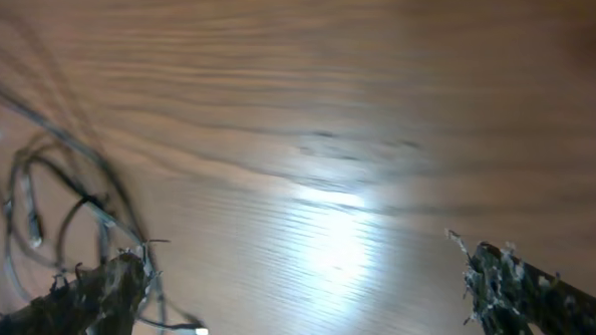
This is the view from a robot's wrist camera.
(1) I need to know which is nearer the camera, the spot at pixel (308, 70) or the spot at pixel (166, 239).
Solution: Pretty sure it's the spot at pixel (308, 70).
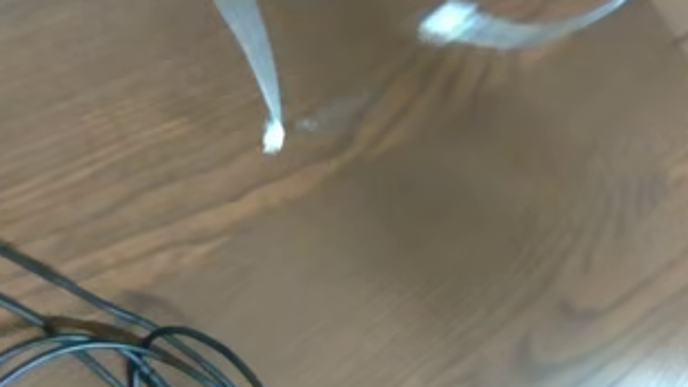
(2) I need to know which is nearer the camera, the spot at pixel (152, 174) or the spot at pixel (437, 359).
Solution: Pretty sure it's the spot at pixel (152, 174).
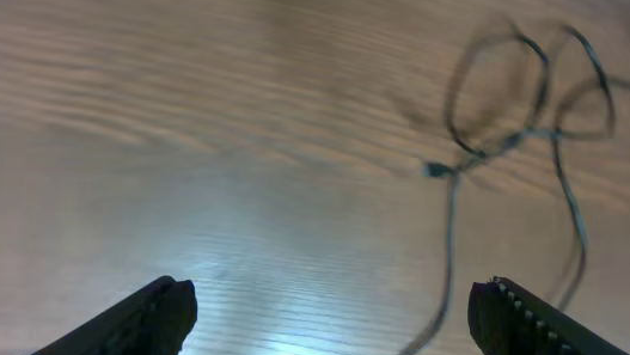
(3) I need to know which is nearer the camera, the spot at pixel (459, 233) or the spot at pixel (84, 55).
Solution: Pretty sure it's the spot at pixel (84, 55).
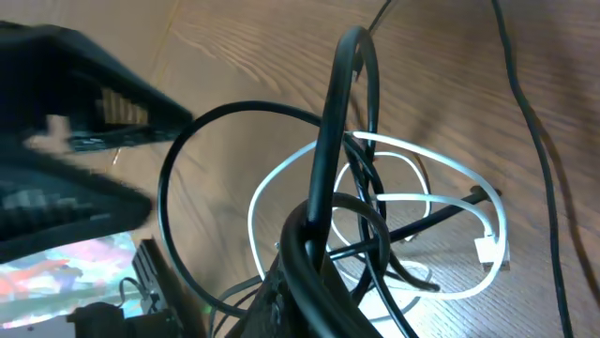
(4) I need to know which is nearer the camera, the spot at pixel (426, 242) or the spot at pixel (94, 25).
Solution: Pretty sure it's the spot at pixel (426, 242).
